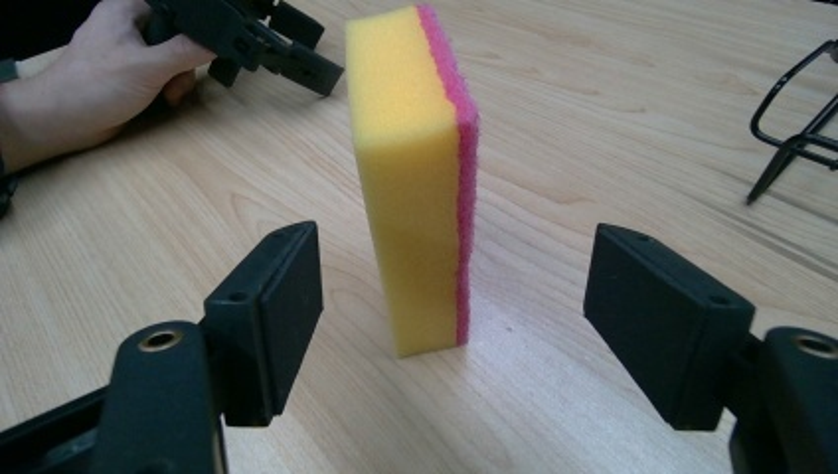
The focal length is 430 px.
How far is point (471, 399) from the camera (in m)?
0.16
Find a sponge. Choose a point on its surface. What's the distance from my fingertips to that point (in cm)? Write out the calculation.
Where the fingertips would meet: at (452, 261), depth ~ 11.2 cm
Sponge: at (412, 103), depth ~ 10.2 cm
Ahead = object depth - fingertip depth = 10.2 - 11.2 = -1.0 cm
Right of the fingertips ~ -1.0 cm
Down from the fingertips ~ -3.8 cm
Straight-line distance = sqrt(ahead**2 + right**2 + down**2) = sqrt((-1.0)**2 + (-1.0)**2 + (-3.8)**2) = 4.1 cm
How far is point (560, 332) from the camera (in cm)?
17.9
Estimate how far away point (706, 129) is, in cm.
25.8
